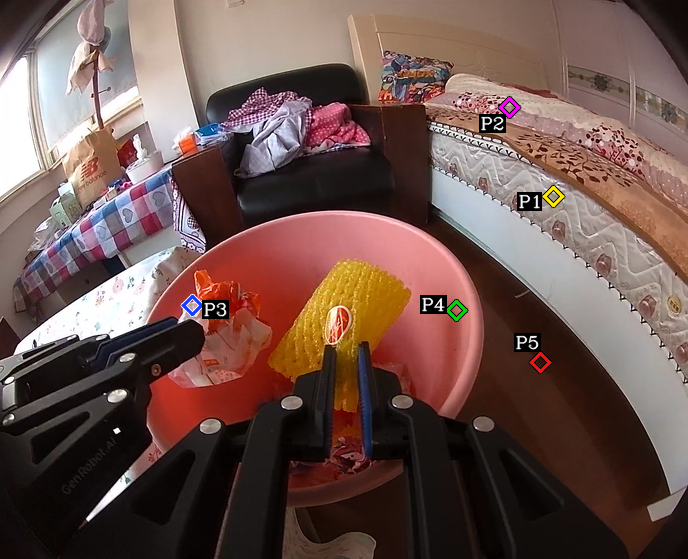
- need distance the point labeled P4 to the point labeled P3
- 151 mm
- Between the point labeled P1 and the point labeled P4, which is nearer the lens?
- The point labeled P4
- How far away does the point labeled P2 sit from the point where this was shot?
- 685 mm
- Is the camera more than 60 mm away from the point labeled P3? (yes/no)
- Yes
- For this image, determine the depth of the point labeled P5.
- 575 mm
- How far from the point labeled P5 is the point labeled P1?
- 455 mm
